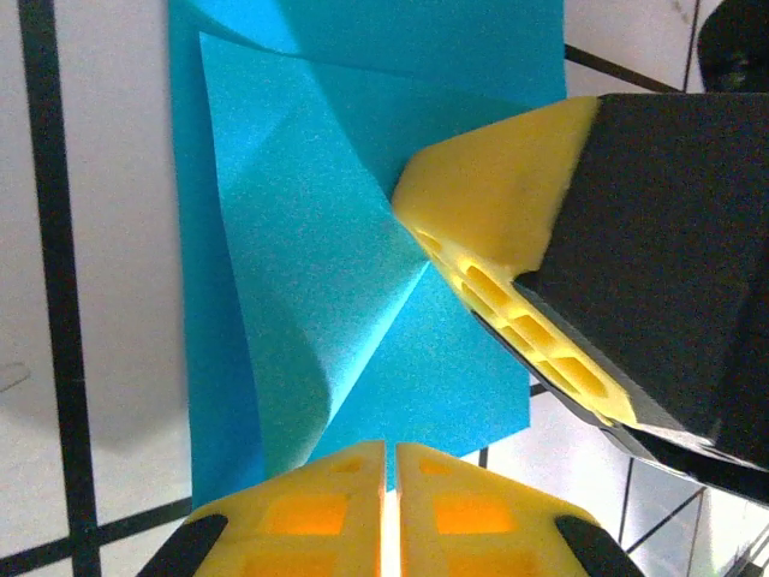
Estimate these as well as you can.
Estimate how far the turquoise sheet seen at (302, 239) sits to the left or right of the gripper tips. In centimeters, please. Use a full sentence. The lateral move that lines the hand up with the turquoise sheet seen at (302, 239) is 1.7cm left.
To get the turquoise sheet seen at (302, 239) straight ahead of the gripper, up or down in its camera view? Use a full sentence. For the jaws to point directly at the turquoise sheet seen at (302, 239), the camera frame direction is up.
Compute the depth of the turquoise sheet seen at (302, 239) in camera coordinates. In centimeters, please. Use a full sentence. The turquoise sheet seen at (302, 239) is at a depth of 9.0cm.
